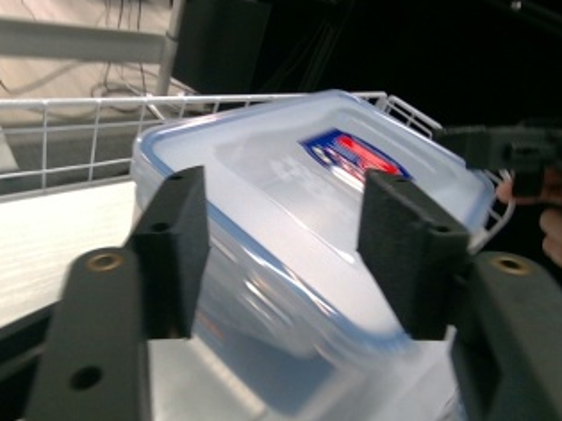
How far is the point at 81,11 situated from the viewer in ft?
6.82

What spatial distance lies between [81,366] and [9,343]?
1.01 inches

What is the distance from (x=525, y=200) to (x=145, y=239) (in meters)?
0.28

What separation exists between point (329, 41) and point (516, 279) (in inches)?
61.44

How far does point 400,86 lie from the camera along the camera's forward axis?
4.247 feet

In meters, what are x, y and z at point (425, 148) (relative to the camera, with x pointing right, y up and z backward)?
(0.104, 0.044, -0.285)

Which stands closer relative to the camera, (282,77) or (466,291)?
(466,291)

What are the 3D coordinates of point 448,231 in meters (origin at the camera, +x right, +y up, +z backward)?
(0.034, -0.004, -0.081)

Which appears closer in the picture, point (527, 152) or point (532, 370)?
point (532, 370)

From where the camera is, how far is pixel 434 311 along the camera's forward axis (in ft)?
0.28

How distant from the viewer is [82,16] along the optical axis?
207.9cm

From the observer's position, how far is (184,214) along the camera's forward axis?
86 mm

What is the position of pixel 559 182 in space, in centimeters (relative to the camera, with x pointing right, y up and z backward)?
(18.7, 1.9, -27.0)

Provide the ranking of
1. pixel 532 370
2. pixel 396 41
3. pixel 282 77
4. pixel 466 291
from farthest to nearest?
pixel 282 77 > pixel 396 41 > pixel 466 291 > pixel 532 370

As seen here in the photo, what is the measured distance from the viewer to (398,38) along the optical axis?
1270mm

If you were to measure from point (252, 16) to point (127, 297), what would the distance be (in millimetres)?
1705

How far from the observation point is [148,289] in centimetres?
8.1

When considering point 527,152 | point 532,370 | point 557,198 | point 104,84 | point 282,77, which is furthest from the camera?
point 104,84

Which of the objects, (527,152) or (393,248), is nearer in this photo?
(393,248)

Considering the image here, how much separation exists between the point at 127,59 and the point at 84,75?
1.156ft

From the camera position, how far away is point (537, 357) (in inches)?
2.17

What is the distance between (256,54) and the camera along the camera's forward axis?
5.365 ft

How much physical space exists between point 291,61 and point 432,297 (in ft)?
5.39
